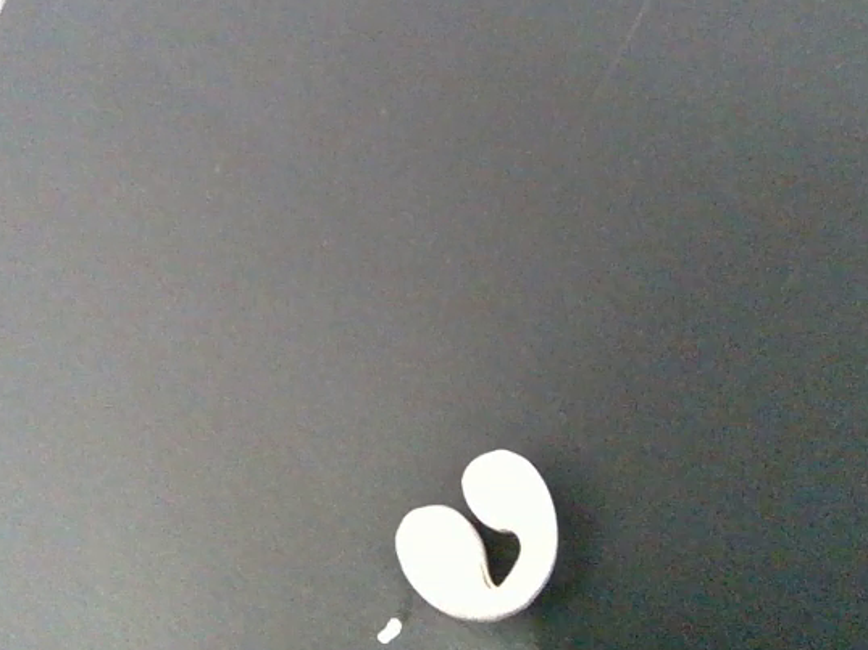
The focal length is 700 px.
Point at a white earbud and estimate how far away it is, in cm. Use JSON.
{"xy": [441, 549], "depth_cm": 12.1}
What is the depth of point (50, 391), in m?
0.203
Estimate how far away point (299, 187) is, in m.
0.167
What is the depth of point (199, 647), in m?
0.153
